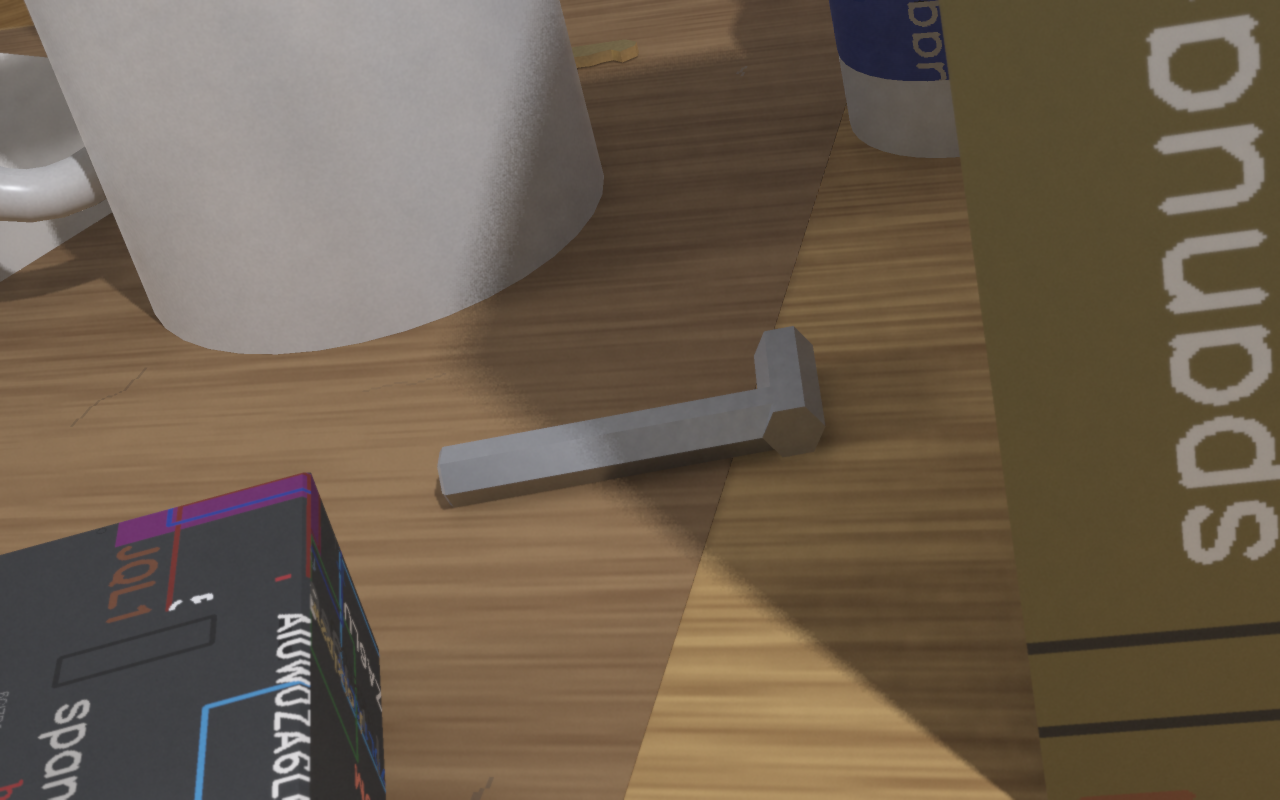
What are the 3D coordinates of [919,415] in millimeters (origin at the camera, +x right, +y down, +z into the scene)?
(40, 2, 256)

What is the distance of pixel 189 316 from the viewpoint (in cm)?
32.0

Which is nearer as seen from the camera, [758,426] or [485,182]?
[758,426]

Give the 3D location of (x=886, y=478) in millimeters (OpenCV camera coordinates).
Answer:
(33, 11, 245)

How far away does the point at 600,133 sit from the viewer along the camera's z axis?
0.364m

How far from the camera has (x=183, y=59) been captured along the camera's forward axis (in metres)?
0.285

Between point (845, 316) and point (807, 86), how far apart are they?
0.092 metres

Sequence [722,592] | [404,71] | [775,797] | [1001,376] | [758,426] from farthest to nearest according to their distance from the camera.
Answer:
[404,71] → [758,426] → [722,592] → [775,797] → [1001,376]

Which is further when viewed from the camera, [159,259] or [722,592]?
[159,259]

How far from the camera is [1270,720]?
0.176 meters

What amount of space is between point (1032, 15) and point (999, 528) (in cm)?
10.4

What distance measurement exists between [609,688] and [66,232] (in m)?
0.207

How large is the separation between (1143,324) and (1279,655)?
0.130 feet

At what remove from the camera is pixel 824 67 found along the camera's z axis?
1.206 feet

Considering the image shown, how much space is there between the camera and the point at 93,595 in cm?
20.7

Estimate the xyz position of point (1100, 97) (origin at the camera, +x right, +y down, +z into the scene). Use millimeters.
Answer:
(36, -24, 143)

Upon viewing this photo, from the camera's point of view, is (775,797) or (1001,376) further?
(775,797)

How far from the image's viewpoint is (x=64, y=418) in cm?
31.1

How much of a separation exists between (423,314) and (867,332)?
79 millimetres

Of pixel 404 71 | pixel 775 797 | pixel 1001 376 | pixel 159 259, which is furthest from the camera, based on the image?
pixel 159 259

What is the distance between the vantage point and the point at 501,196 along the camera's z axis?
310 mm

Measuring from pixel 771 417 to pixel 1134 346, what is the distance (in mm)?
99

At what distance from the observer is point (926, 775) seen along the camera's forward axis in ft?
0.649
